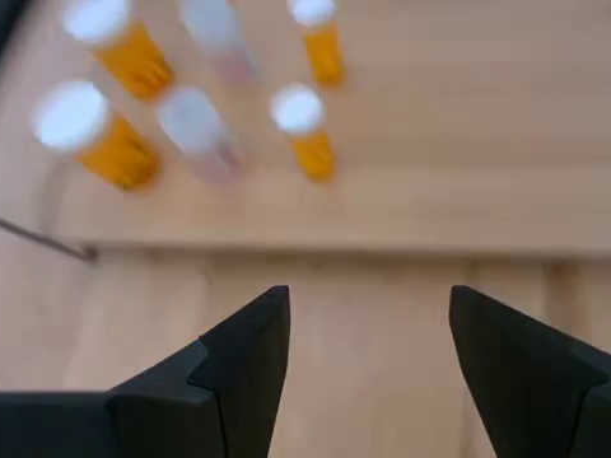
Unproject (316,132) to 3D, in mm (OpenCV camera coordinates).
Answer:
(6, -53, 227)

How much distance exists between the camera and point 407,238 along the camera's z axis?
0.246 meters

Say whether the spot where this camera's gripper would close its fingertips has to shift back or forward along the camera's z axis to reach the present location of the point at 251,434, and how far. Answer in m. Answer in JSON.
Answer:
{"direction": "back", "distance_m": 0.034}

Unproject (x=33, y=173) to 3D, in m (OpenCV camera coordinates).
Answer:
(-0.252, -0.051, 0.395)

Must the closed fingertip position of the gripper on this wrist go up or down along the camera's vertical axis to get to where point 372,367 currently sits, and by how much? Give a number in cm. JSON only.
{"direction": "down", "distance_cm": 7.1}

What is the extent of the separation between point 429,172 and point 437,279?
75mm

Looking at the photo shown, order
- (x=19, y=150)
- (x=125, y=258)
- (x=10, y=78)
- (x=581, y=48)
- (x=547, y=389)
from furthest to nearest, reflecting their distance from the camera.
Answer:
1. (x=10, y=78)
2. (x=19, y=150)
3. (x=125, y=258)
4. (x=581, y=48)
5. (x=547, y=389)

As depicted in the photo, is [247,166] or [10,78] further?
[10,78]

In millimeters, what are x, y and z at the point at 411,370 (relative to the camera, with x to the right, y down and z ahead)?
(69, 92, 262)

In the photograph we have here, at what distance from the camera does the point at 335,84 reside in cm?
30.0

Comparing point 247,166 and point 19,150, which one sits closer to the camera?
point 247,166

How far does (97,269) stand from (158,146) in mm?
114

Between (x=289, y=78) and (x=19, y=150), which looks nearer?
(x=289, y=78)

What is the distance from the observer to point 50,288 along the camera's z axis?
0.346 m

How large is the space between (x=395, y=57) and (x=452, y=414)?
9.71 inches

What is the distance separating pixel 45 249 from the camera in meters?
0.361

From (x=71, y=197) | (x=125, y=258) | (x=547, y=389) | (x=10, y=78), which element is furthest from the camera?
(x=10, y=78)

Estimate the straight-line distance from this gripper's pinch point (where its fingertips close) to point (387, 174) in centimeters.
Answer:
17.0

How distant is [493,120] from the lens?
263 millimetres

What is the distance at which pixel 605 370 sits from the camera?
0.058 m

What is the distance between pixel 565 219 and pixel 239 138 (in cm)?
22.0

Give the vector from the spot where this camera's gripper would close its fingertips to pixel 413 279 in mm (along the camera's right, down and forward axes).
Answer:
(58, 15, 175)

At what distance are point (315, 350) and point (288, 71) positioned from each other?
0.207 meters

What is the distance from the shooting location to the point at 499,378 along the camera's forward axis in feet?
0.251

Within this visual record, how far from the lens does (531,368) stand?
2.61 inches

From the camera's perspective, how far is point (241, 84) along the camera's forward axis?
31.4cm

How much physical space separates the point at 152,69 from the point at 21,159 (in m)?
0.187
